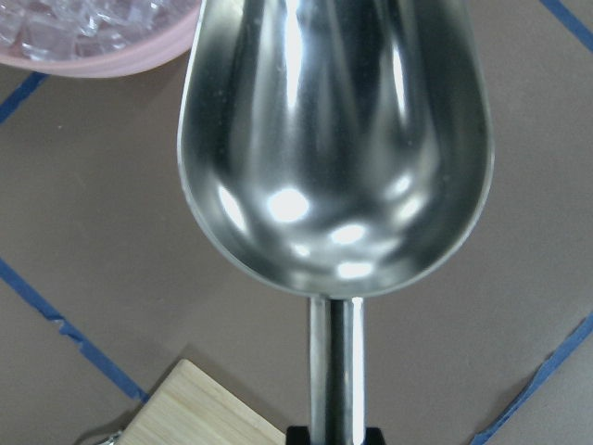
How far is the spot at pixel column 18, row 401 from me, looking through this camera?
Approximately 11.6 inches
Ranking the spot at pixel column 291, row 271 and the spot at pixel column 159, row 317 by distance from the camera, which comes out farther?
The spot at pixel column 159, row 317
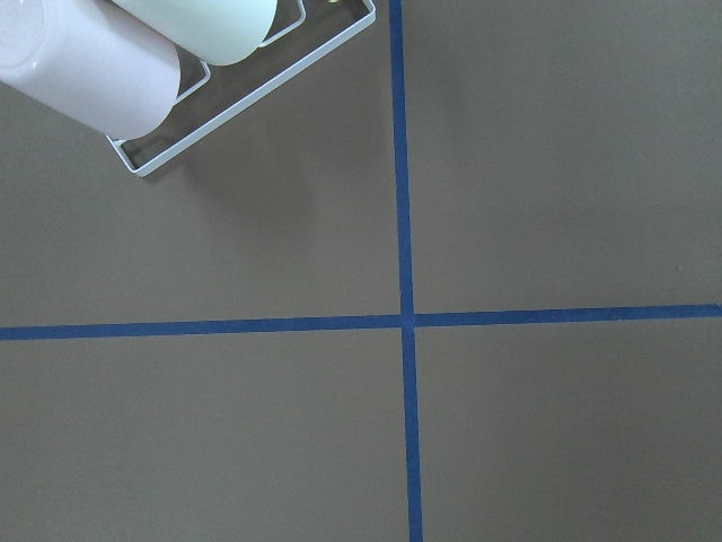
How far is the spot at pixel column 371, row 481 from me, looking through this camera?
Approximately 15.4 inches
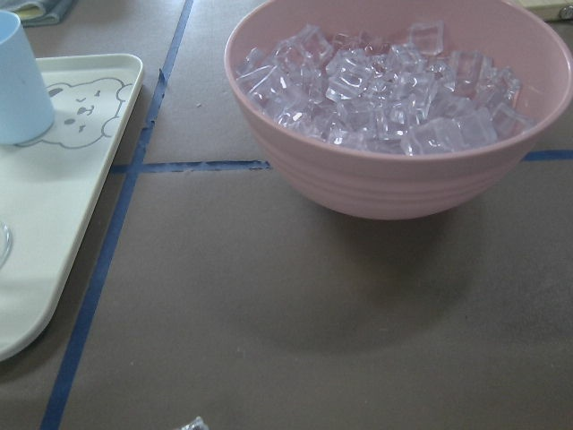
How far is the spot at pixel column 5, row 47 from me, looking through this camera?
Approximately 12.0 inches
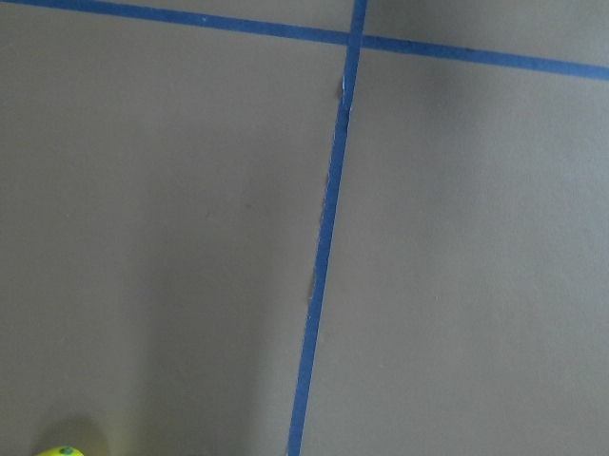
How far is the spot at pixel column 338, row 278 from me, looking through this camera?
Approximately 13.2 inches
